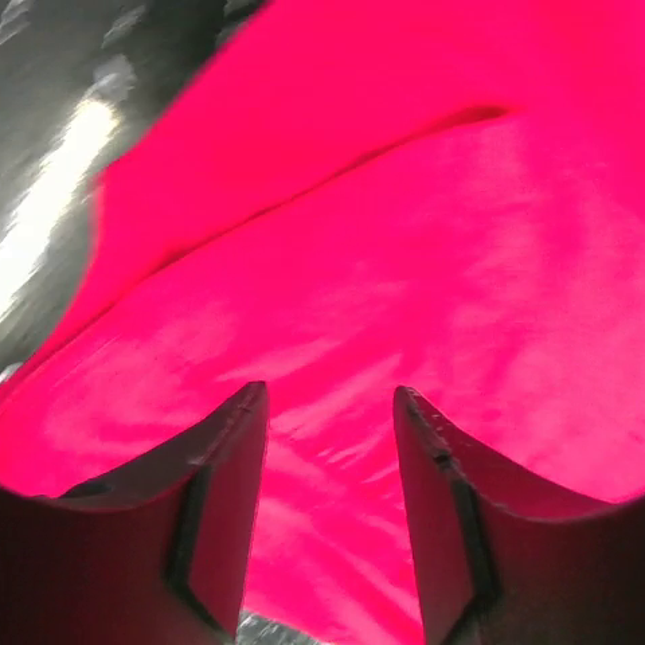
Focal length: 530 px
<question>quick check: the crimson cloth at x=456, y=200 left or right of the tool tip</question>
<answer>Right, that's it.</answer>
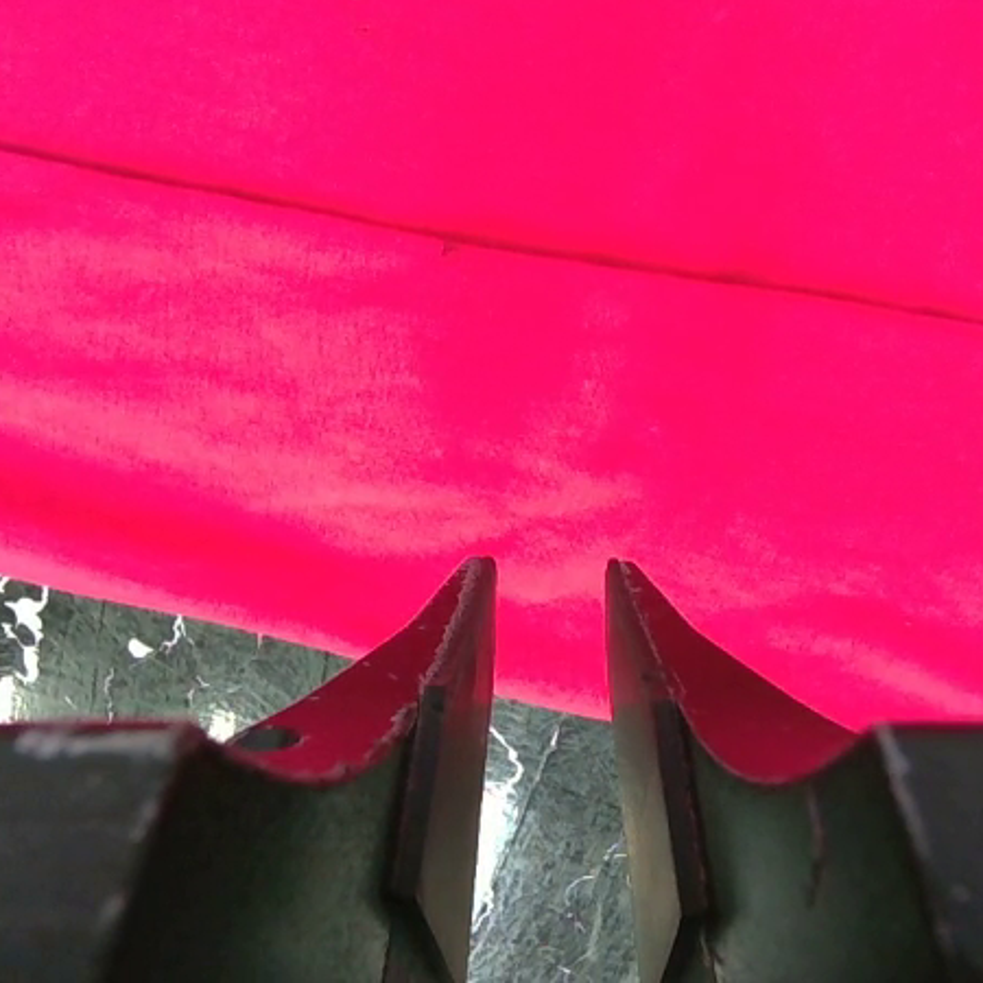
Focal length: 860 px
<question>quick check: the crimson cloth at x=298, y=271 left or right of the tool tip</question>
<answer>Left, that's it.</answer>
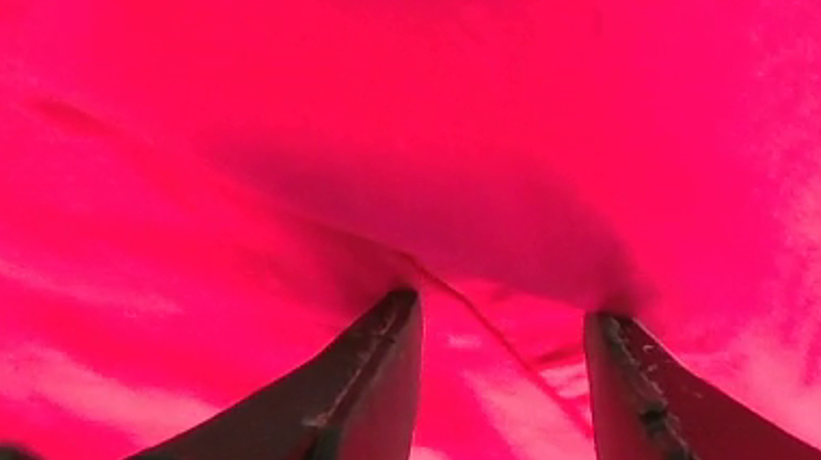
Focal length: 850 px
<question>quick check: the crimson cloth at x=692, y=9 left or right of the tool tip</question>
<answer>Right, that's it.</answer>
